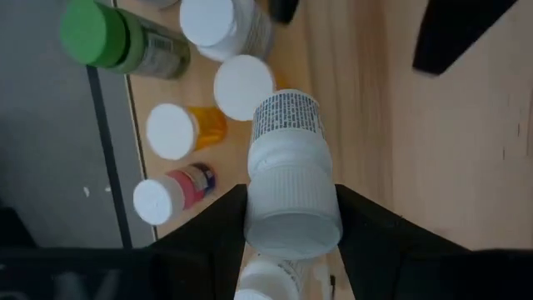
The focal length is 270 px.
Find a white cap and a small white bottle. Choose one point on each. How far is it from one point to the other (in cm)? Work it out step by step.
White cap: at (245, 82), depth ≈ 18.3 cm
Small white bottle: at (226, 25), depth ≈ 16.7 cm
Difference in the image plane ≈ 3.3 cm
Depth difference = 18.3 - 16.7 = 1.6 cm
Distance = √(difference in the image plane² + depth difference²) = √(3.3² + 1.6²) = 3.7 cm
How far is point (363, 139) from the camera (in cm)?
27.4
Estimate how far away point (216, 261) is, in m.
0.060
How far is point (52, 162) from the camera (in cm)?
162.4
